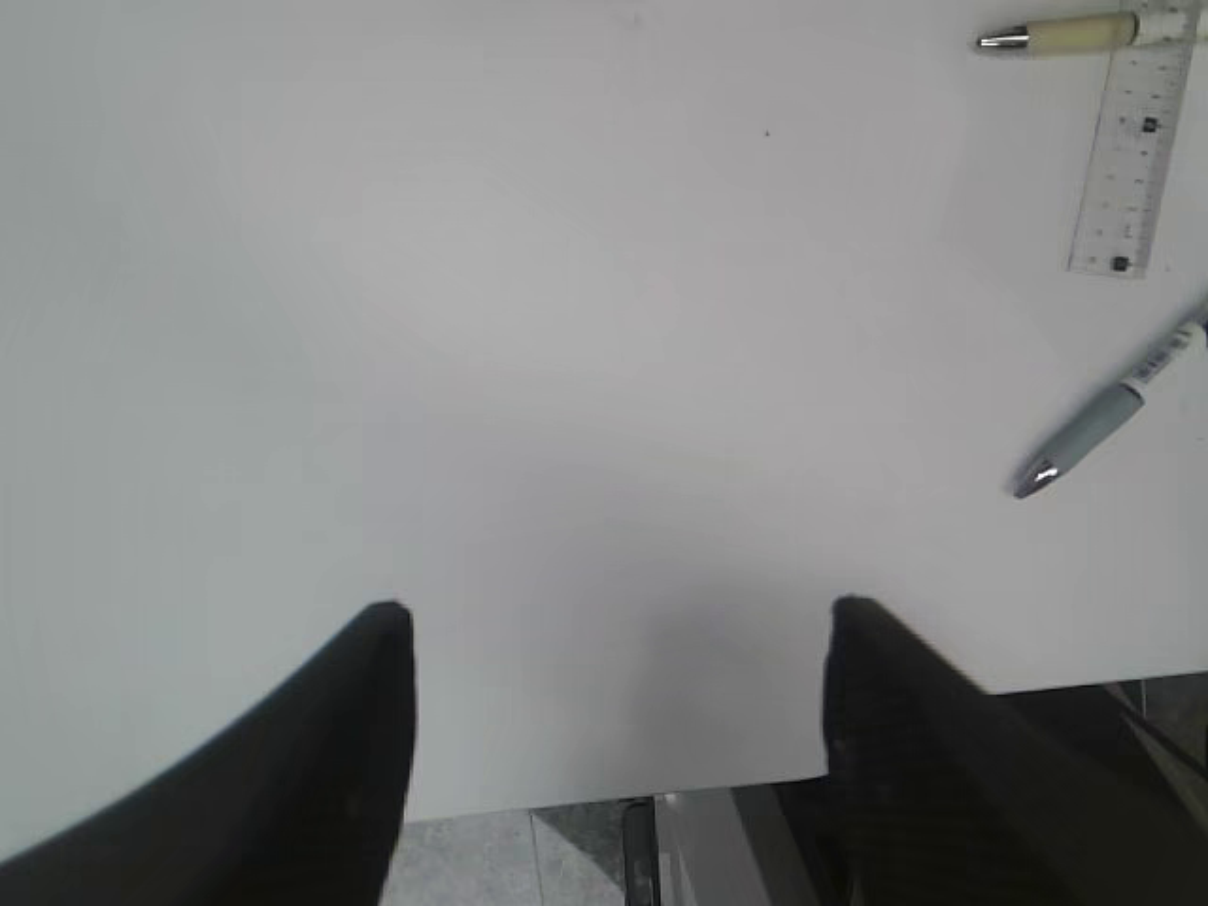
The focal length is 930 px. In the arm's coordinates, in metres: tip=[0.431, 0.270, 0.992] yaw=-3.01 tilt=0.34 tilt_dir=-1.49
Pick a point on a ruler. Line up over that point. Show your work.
Ruler: at (1146, 76)
Where the gripper would land: (605, 488)
Offset right in the picture: about 0.194 m
Offset up in the picture: about 0.151 m
Picture right, in the arm's axes = (cos(yaw), sin(yaw)) = (cos(-3.01), sin(-3.01)) = (-0.991, -0.131)
Picture up, in the arm's axes = (-sin(yaw), cos(yaw)) = (0.131, -0.991)
Move = offset right * picture right + offset up * picture up = 0.194 * (-0.991, -0.131) + 0.151 * (0.131, -0.991) = (-0.172, -0.175) m
Goal = tip + move = (0.431, 0.270) + (-0.172, -0.175) = (0.259, 0.095) m
Distance to move = sqrt((-0.172)^2 + (-0.175)^2) = 0.245 m
Lined up before the move (within 0.02 m)? 0.245 >= 0.02, so no
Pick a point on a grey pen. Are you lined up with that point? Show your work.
Grey pen: at (1122, 401)
Where the gripper would land: (605, 488)
Offset right in the picture: about 0.185 m
Offset up in the picture: about 0.034 m
Picture right, in the arm's axes = (cos(yaw), sin(yaw)) = (cos(-3.01), sin(-3.01)) = (-0.991, -0.131)
Picture up, in the arm's axes = (-sin(yaw), cos(yaw)) = (0.131, -0.991)
Move = offset right * picture right + offset up * picture up = 0.185 * (-0.991, -0.131) + 0.034 * (0.131, -0.991) = (-0.179, -0.058) m
Goal = tip + move = (0.431, 0.270) + (-0.179, -0.058) = (0.252, 0.212) m
Distance to move = sqrt((-0.179)^2 + (-0.058)^2) = 0.188 m
Lined up (within 0.02 m)? 0.188 >= 0.02, so no
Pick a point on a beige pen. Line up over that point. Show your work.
Beige pen: at (1114, 29)
Where the gripper would land: (605, 488)
Offset right in the picture: about 0.180 m
Offset up in the picture: about 0.166 m
Picture right, in the arm's axes = (cos(yaw), sin(yaw)) = (cos(-3.01), sin(-3.01)) = (-0.991, -0.131)
Picture up, in the arm's axes = (-sin(yaw), cos(yaw)) = (0.131, -0.991)
Move = offset right * picture right + offset up * picture up = 0.180 * (-0.991, -0.131) + 0.166 * (0.131, -0.991) = (-0.157, -0.188) m
Goal = tip + move = (0.431, 0.270) + (-0.157, -0.188) = (0.274, 0.082) m
Distance to move = sqrt((-0.157)^2 + (-0.188)^2) = 0.245 m
Lined up before the move (within 0.02 m)? 0.245 >= 0.02, so no
